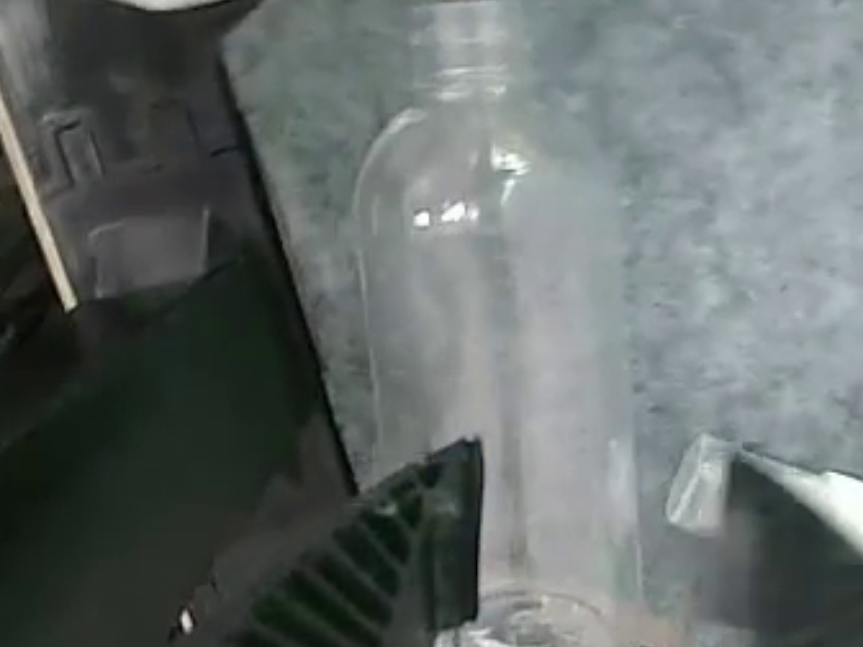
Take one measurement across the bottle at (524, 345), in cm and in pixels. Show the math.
Real span ≈ 4.6 cm
Endpoints: (374, 360), (622, 336)
Span in the image = √((622 - 374)² + (360 - 336)²) = 249 px
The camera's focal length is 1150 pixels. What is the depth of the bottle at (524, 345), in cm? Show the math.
Distance from the camera = focal length · real span / span in the image = 1150 · 4.6 / 249 = 21.2 cm
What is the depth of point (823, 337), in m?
0.21
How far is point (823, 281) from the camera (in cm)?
21.0
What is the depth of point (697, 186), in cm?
20.6
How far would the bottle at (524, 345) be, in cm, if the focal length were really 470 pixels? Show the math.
Distance from the camera = focal length · real span / span in the image = 470 · 4.6 / 249 = 8.7 cm
